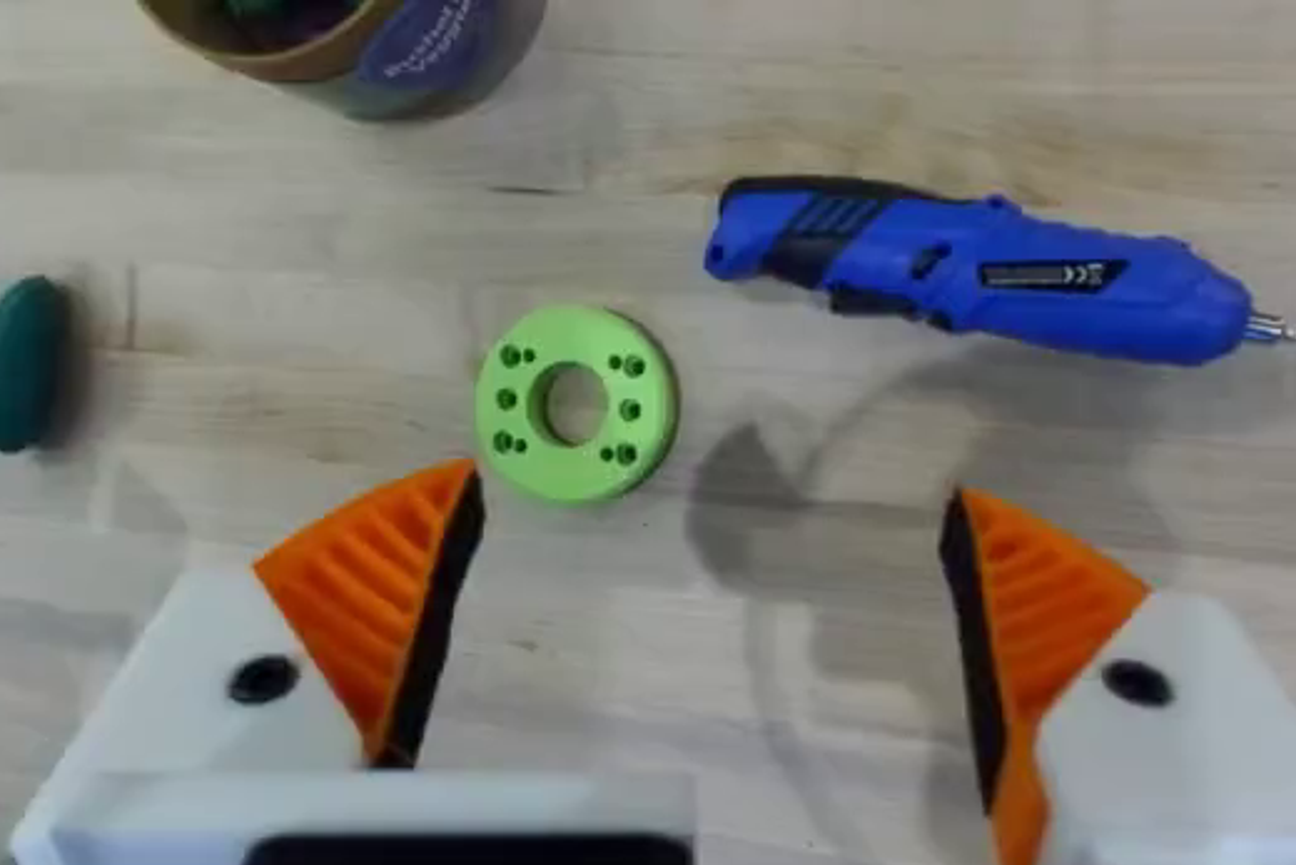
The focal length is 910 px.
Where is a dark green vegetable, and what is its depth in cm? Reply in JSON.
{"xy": [18, 370], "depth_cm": 45.9}
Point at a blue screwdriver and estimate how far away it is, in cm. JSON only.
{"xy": [970, 265], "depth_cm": 34.3}
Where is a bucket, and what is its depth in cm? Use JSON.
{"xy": [382, 58], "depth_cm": 36.7}
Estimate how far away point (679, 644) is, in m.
0.41
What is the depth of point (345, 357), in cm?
44.9
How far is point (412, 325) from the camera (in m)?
0.44
